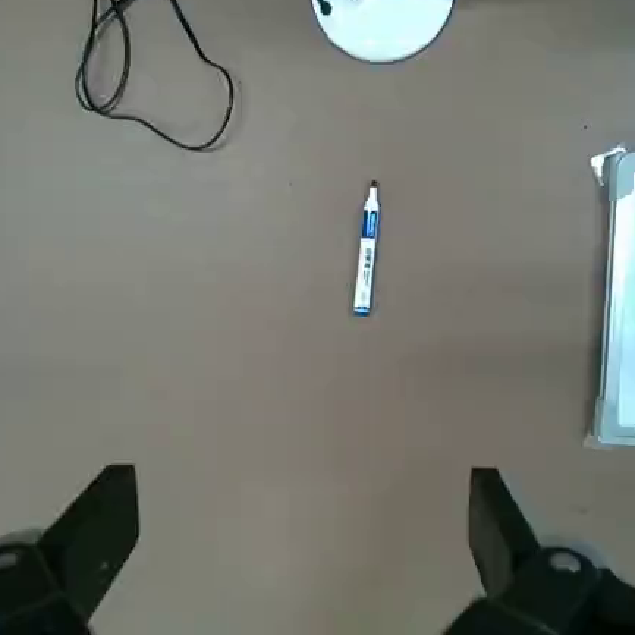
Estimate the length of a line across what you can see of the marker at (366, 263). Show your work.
Physical span ≈ 13.8 cm
Edges: (361, 316), (375, 180)
Span in pixels = √((375 - 361)² + (316 - 180)²) = 137 px
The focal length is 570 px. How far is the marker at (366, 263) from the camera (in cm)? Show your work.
Distance from the camera = focal length · physical span / span in pixels = 570 · 13.8 / 137 = 57.4 cm
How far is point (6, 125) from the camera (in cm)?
59.0
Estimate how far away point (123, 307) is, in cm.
60.5
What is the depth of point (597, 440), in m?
0.587
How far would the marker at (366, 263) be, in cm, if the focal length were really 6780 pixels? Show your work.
Distance from the camera = focal length · physical span / span in pixels = 6780 · 13.8 / 137 = 682.9 cm
